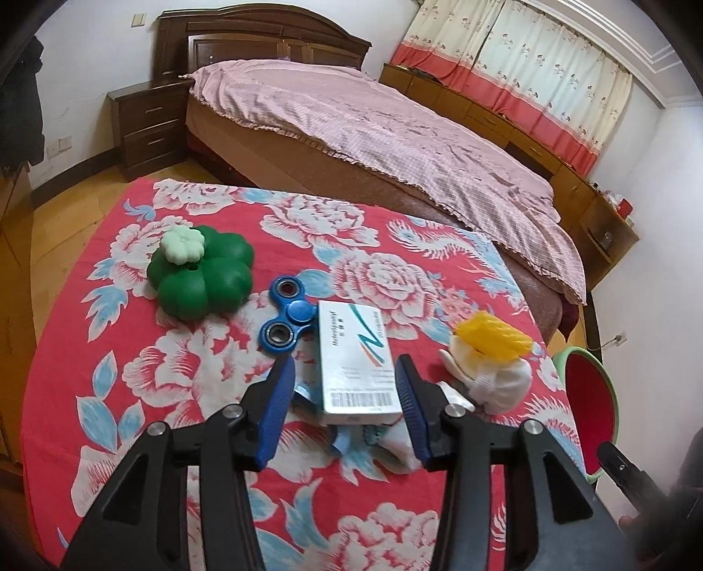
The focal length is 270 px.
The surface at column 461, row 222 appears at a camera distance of 652 mm.
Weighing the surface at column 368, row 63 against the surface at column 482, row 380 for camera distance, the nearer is the surface at column 482, row 380.
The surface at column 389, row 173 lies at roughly 698 mm from the camera.
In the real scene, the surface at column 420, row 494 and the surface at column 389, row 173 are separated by 729 mm, point to point.
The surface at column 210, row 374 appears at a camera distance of 165 mm.
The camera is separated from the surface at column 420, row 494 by 148 mm.
